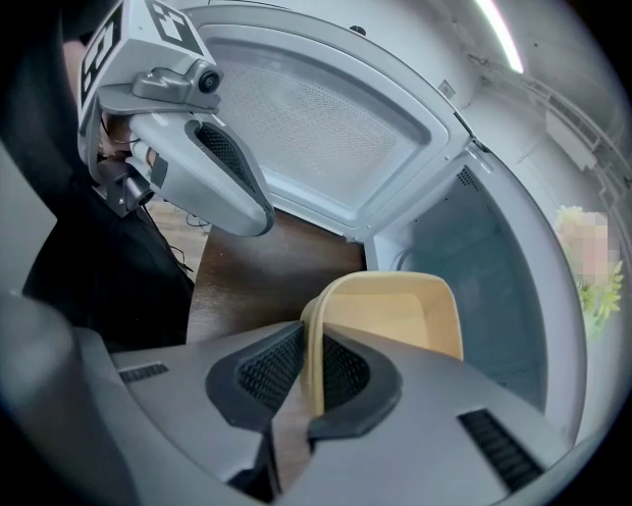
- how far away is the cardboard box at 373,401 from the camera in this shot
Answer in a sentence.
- I'd need a view that shows the cardboard box, and this one doesn't.
- Does this frame include the microwave door? (yes/no)
- yes
